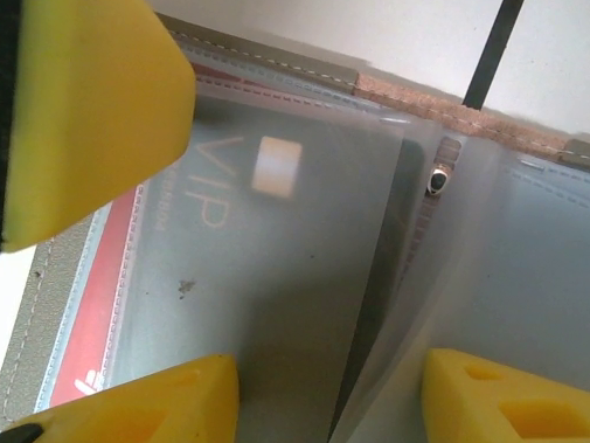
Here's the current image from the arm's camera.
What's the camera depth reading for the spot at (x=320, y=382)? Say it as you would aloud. Nine centimetres.
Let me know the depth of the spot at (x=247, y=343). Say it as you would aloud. Ten centimetres.
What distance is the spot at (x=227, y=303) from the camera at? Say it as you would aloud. Ten centimetres.
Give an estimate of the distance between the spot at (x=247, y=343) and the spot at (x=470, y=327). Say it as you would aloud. Four centimetres.
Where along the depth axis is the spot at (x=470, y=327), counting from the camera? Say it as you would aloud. Nine centimetres.
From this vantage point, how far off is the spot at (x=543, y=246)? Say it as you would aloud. Nine centimetres.
